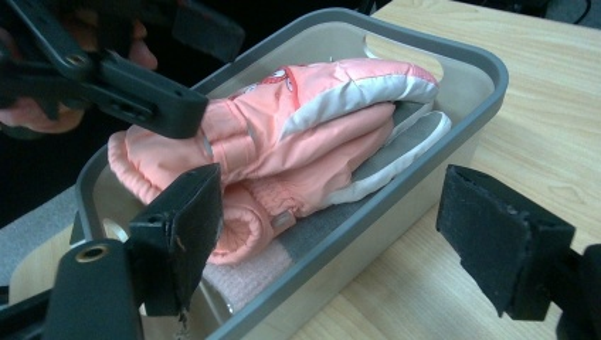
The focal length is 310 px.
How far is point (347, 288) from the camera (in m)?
0.215
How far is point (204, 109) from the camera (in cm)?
13.0
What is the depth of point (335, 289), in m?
0.201
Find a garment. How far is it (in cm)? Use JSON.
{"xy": [295, 131], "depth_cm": 16.7}
